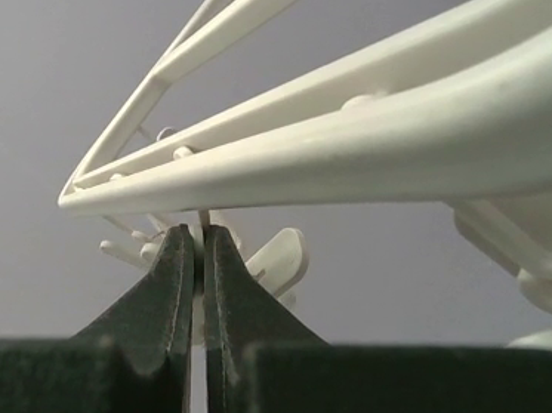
I want to know how far the spot at column 34, row 37 is from the camera. (Unit: millimeters) No need to be exact.
=> 584 mm
I want to know how far the spot at column 348, row 227 is from the camera. (Unit: millimeters) No need to be exact.
=> 623 mm
I want to know how far the spot at column 145, row 21 is from the camera. (Unit: millimeters) No need to be exact.
=> 555 mm
I want to know how far the spot at column 83, row 98 is from the camera. (Unit: millimeters) No need to be exact.
=> 609 mm
I want to know how far the spot at column 92, row 237 is from the camera. (Unit: millimeters) No need to be exact.
=> 701 mm
I want to know how far the spot at column 317, row 267 is from the camera. (Unit: millimeters) No need to be exact.
=> 652 mm
In this picture, how far from the camera is the spot at column 98, row 262? (Unit: millimeters) No need to be exact.
=> 720 mm
need distance the spot at column 83, row 98 to the spot at column 92, row 237
(Unit: millimeters) No need to be exact.
=> 182 mm
